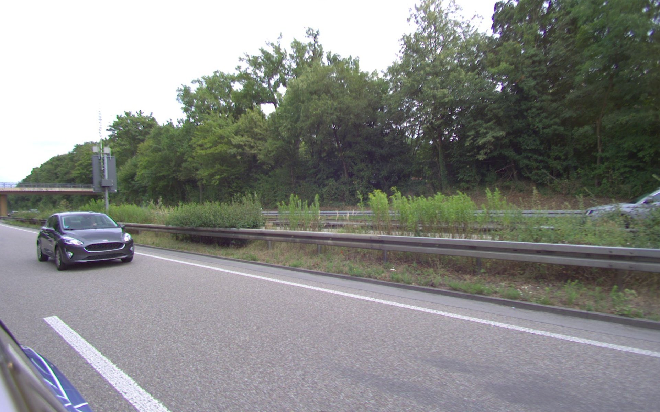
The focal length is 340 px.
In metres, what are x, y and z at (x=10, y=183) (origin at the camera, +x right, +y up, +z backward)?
(-61.92, 4.07, -67.56)

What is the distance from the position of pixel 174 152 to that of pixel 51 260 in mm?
37790

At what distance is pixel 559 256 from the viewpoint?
16.9 ft

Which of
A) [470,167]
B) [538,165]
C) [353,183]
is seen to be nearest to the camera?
[538,165]

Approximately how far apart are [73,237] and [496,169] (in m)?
25.2

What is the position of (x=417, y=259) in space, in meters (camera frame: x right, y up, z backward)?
(2.02, -1.17, -7.49)

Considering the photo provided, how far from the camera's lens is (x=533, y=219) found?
7115mm

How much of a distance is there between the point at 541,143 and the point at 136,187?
6058 cm

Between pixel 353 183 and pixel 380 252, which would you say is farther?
pixel 353 183

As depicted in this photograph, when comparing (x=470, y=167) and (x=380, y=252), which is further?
(x=470, y=167)

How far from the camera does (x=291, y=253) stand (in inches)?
370

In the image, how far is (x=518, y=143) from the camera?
80.6 feet

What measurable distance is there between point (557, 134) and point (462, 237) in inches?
758

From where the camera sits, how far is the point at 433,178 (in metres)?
26.6

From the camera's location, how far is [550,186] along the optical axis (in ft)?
70.5

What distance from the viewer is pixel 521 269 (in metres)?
6.00

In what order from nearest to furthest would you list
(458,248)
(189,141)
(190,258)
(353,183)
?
(458,248)
(190,258)
(353,183)
(189,141)

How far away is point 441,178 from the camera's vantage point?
88.8ft

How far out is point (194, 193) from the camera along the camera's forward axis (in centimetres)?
5005

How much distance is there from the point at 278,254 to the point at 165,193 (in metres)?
51.1

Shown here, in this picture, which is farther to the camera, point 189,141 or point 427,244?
point 189,141

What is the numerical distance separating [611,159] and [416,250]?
20107 millimetres

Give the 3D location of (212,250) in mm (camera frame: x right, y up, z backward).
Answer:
(-3724, -1458, -11385)
